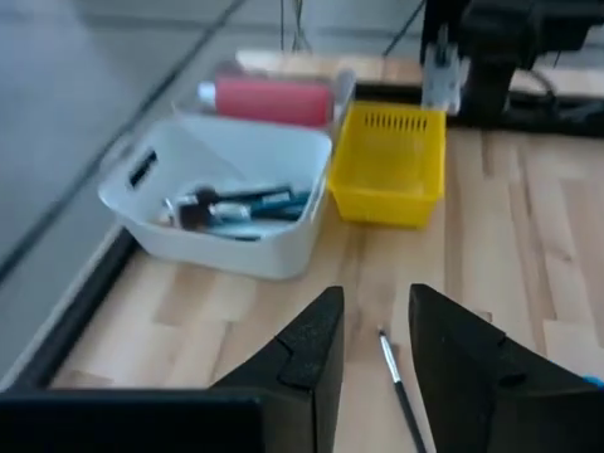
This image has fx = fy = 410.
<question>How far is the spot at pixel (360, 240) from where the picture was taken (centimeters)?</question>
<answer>42.9</answer>
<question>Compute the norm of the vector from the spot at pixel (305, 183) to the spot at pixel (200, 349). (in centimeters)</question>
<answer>21.0</answer>
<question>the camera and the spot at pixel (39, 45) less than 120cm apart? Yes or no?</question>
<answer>no</answer>
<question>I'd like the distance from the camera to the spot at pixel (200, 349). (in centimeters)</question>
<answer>36.6</answer>
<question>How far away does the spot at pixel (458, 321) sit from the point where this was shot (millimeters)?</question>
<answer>79</answer>
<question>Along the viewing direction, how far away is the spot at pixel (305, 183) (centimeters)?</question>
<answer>46.9</answer>
